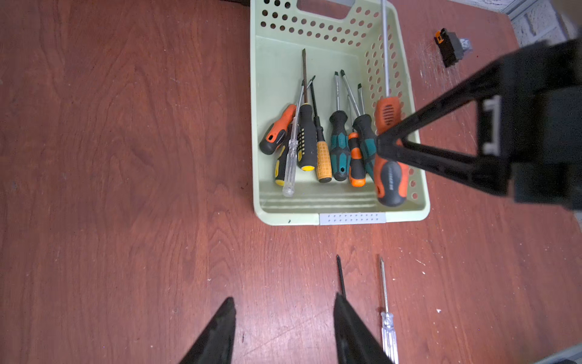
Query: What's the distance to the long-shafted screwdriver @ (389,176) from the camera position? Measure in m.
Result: 0.185 meters.
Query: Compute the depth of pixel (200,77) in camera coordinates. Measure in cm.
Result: 29.2 centimeters.
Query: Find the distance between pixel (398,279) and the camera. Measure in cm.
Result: 30.7 centimeters.
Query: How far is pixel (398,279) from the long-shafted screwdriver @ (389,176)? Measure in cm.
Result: 20.1 centimeters.
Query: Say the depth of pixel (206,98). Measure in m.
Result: 0.288 meters.
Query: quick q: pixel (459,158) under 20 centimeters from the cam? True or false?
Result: True.
